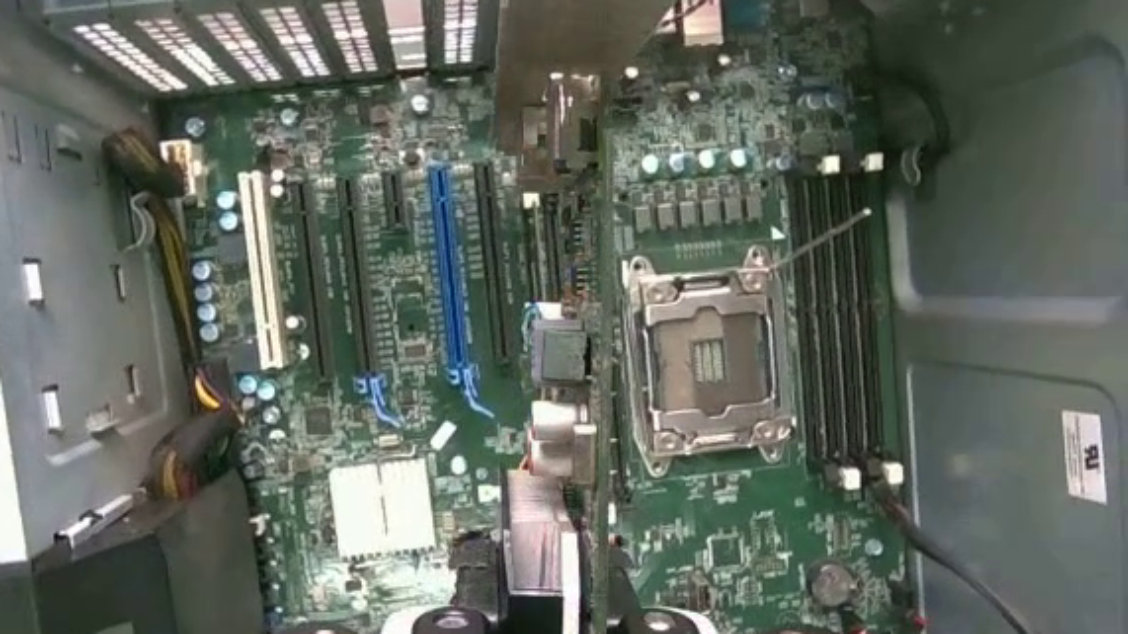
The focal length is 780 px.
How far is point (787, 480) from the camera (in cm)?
36.6
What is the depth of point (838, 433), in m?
0.363
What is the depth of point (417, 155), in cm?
34.6
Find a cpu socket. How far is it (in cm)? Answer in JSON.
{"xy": [708, 346], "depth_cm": 35.8}
